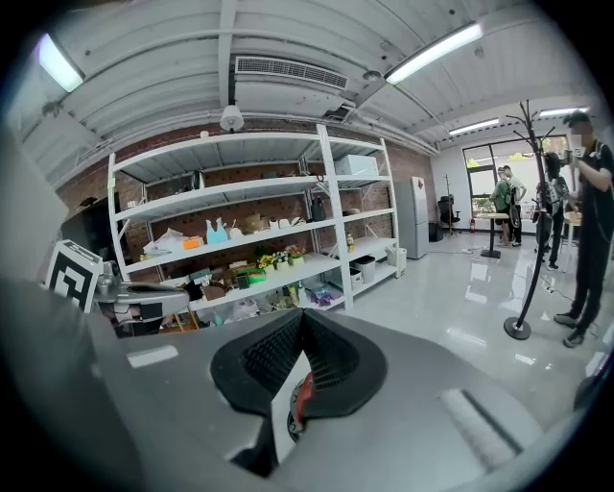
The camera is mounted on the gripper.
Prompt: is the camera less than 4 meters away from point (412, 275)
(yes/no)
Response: yes

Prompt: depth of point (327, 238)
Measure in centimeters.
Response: 206.8 centimeters

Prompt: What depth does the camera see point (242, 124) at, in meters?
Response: 1.013 meters

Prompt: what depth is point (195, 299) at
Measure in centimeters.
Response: 98.7 centimeters

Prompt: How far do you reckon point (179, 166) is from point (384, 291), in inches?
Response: 106.2 inches

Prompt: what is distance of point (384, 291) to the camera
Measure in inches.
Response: 65.2 inches

